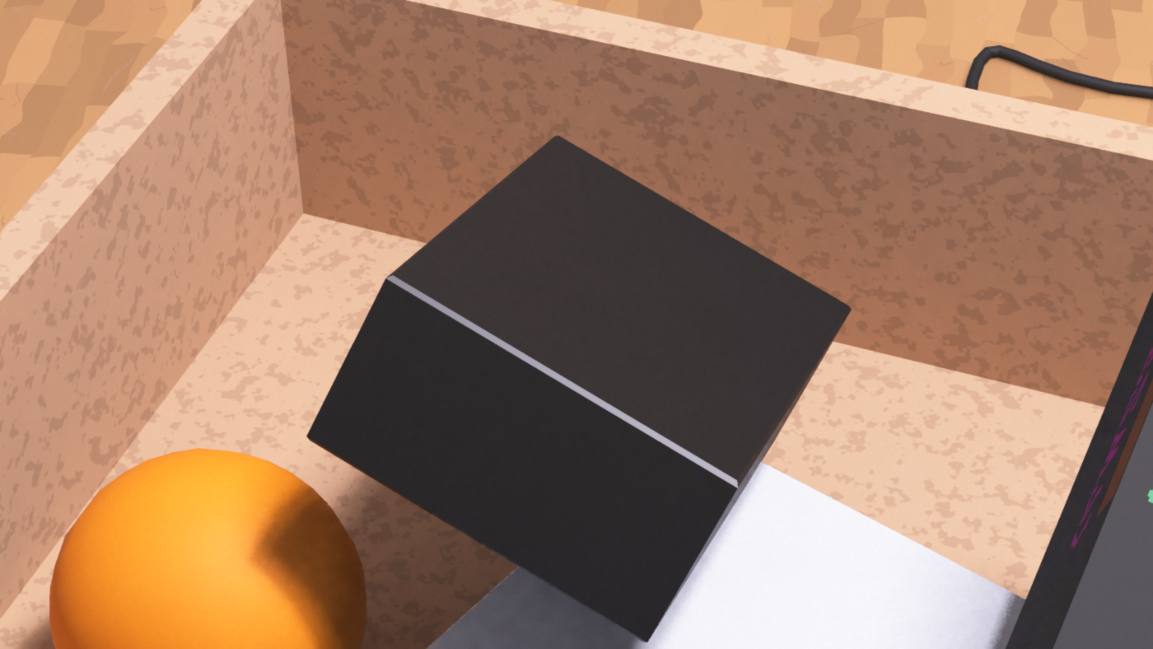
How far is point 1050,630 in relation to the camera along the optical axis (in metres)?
0.435

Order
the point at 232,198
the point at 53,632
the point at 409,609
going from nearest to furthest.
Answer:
the point at 53,632 → the point at 409,609 → the point at 232,198

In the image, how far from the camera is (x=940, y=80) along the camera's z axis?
2.443 ft

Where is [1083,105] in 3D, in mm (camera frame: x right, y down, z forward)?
(133, -57, 735)

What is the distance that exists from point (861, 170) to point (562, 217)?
103 mm

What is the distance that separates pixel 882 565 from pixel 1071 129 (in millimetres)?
113

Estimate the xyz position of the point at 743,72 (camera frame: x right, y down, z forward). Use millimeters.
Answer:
(37, -56, 622)

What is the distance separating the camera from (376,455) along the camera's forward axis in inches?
19.78

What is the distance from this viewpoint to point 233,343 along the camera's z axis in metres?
0.666

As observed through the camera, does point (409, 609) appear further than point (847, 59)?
No

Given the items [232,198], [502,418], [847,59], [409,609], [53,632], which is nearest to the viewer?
[502,418]

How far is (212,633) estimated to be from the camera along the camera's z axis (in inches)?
20.80

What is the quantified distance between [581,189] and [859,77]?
3.39 inches

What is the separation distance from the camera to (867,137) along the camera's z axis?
620 mm

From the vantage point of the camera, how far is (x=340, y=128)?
2.228 feet

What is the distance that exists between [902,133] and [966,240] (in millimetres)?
30

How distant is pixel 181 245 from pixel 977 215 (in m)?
0.180

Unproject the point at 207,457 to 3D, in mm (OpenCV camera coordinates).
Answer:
(-72, 26, 549)

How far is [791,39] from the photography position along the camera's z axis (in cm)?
76.0

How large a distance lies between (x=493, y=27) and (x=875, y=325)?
0.369 ft

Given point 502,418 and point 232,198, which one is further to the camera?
point 232,198

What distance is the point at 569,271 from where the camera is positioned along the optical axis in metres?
0.528
